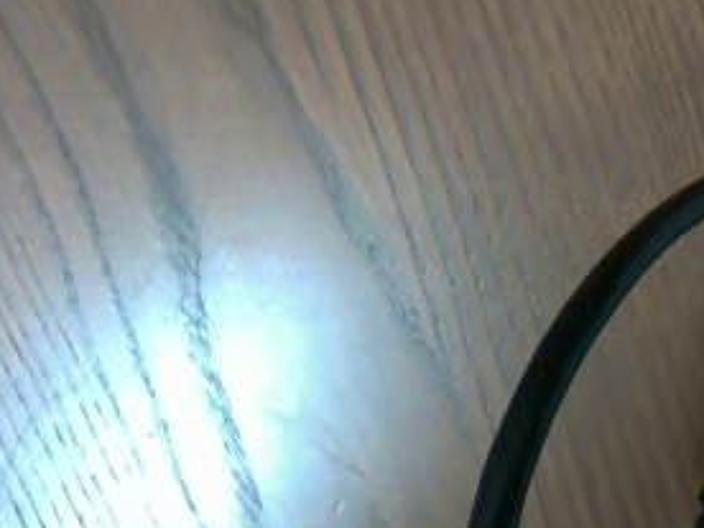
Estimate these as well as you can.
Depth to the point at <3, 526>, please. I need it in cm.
Around 26.7 cm.

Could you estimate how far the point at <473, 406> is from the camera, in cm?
Close to 23.4 cm.

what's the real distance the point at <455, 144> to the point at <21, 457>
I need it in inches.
It comes to 6.4 in.

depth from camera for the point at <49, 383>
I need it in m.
It's 0.260 m away.

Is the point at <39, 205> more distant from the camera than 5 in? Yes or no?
Yes.

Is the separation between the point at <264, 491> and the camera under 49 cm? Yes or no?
Yes.

